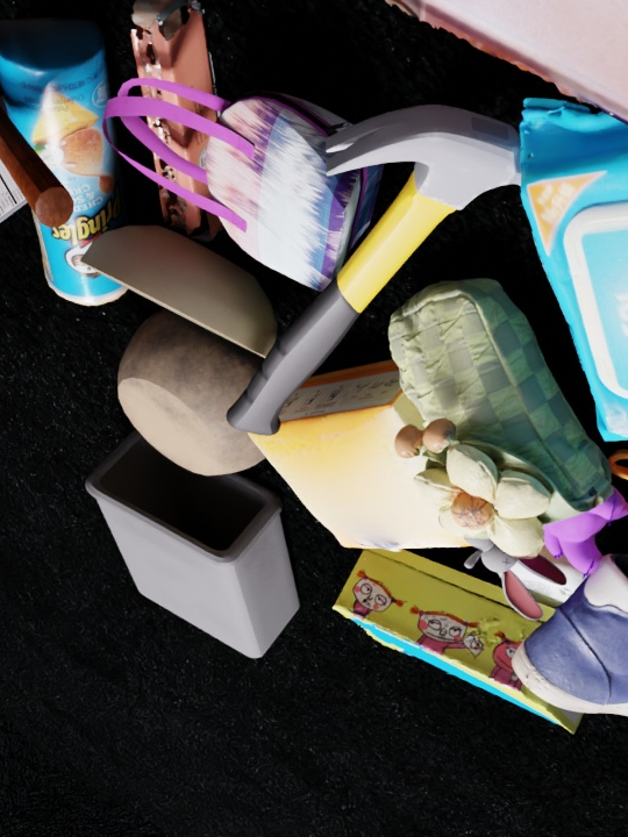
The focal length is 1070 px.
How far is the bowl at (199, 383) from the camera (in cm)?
95.0
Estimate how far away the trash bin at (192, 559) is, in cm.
115.7
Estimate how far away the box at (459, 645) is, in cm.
94.3
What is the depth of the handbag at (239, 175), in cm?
66.5
